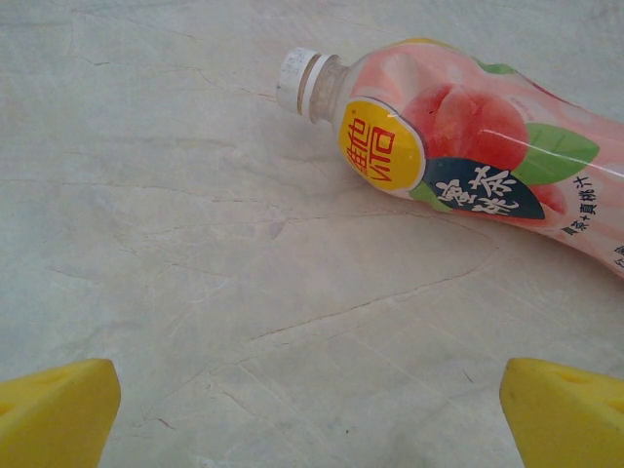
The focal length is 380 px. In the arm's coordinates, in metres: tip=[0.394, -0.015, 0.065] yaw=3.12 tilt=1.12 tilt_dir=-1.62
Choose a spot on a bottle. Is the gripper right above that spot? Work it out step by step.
Bottle: at (449, 131)
Going straight down, the gripper lands at: (301, 423)
Offset right in the picture ~ 0.052 m
Offset up in the picture ~ 0.086 m
Picture right, in the arm's axes = (cos(yaw), sin(yaw)) = (cos(3.12), sin(3.12)) = (-1.000, 0.022)
Picture up, in the arm's axes = (-sin(yaw), cos(yaw)) = (-0.022, -1.000)
Move = offset right * picture right + offset up * picture up = 0.052 * (-1.000, 0.022) + 0.086 * (-0.022, -1.000) = (-0.054, -0.085) m
Target = tip + move = (0.394, -0.015) + (-0.054, -0.085) = (0.340, -0.100) m
Distance to move = sqrt((-0.054)**2 + (-0.085)**2) = 0.101 m
Lined up (within 0.02 m)? 0.101 >= 0.02, so no
